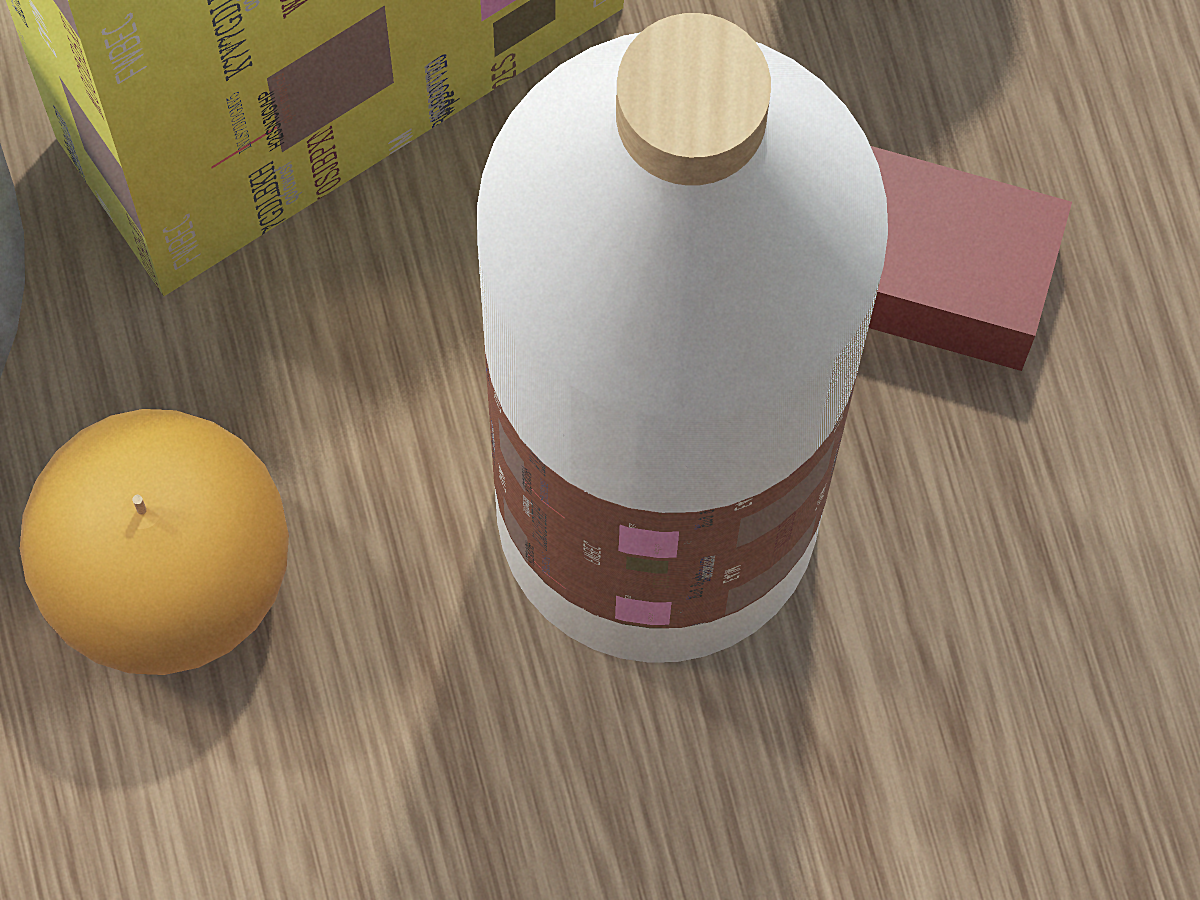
- How far is the surface at <35, 33> away from the bottle at <673, 332> in millimeters? Number only.
= 243
- Depth to the bottle at <673, 332>, please. In millimeters, please. Number only.
= 785
- Checking: how far is the surface at <35, 33> from my camera right now in millimeters? Number only.
= 953
- How far away does the surface at <905, 320> sit from the point where this was shot in millimeters? Number only.
= 1038
- For this image, determine the depth of the surface at <886, 260>. In millimeters, please. Number only.
= 1025
